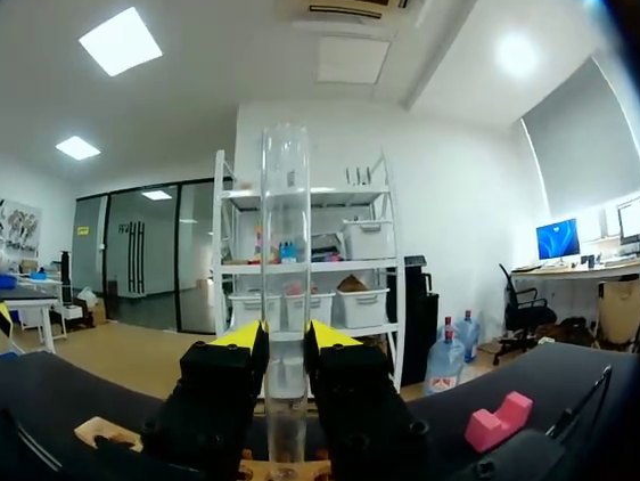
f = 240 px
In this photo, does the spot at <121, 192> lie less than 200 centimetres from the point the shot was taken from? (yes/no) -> No.
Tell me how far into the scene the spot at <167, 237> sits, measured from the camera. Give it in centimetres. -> 308
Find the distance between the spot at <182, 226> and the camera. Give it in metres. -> 3.12
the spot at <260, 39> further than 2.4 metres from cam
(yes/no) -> No.
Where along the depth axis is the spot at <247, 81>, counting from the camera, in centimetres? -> 173
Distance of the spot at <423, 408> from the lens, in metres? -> 0.27
